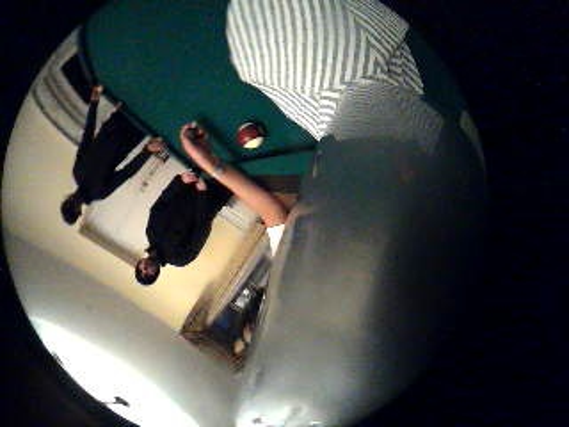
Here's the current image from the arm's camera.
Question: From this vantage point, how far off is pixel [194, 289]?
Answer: 2.231 m

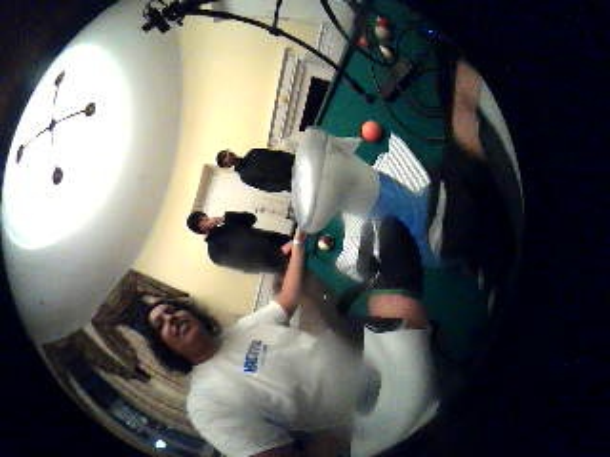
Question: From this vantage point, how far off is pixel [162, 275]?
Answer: 2.347 m

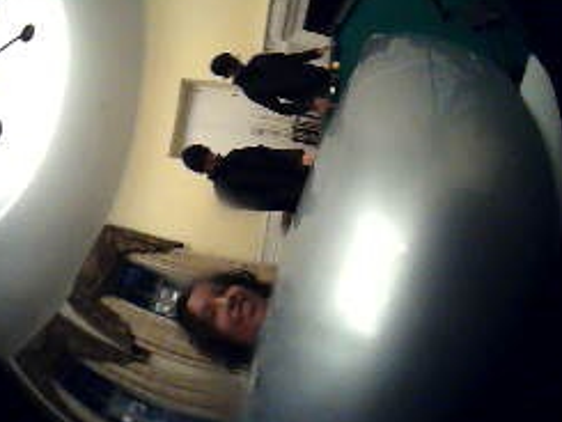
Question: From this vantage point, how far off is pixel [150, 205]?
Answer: 2.385 m

